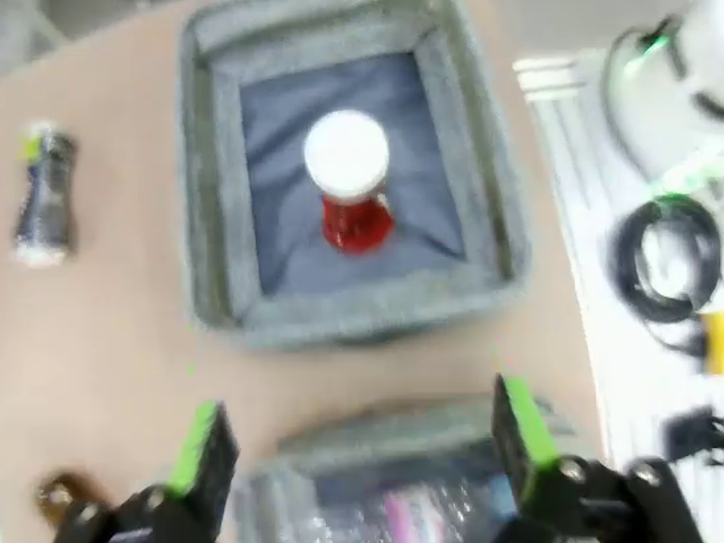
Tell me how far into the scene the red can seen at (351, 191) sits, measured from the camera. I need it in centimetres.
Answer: I'd say 25.6 centimetres.
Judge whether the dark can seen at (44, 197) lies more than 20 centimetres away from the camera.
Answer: Yes.
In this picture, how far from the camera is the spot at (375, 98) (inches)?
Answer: Maybe 15.4 inches.
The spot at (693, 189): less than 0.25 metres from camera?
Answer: No.
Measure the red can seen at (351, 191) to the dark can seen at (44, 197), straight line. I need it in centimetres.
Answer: 29.6 centimetres or so.
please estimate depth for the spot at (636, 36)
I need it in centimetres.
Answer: That's 53.0 centimetres.
